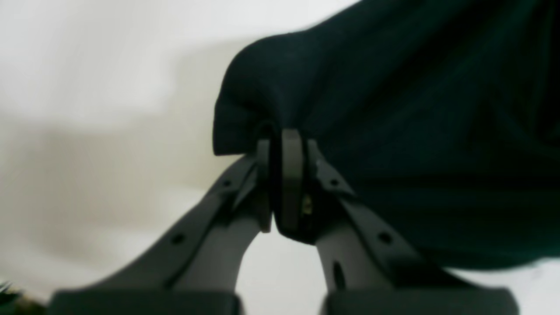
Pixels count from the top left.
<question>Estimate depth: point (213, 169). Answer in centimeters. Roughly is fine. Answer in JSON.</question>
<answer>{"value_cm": 16}</answer>
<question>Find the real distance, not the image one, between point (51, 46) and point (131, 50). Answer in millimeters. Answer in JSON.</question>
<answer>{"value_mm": 63}</answer>
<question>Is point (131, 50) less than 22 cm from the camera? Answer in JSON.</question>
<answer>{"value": true}</answer>
